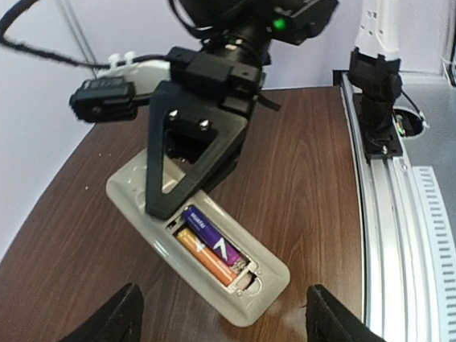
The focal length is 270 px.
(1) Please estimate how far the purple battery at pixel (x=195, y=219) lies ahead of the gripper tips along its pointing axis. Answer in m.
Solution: approx. 0.063 meters
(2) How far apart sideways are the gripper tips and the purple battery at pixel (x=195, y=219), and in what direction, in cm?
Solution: left: 1.7 centimeters
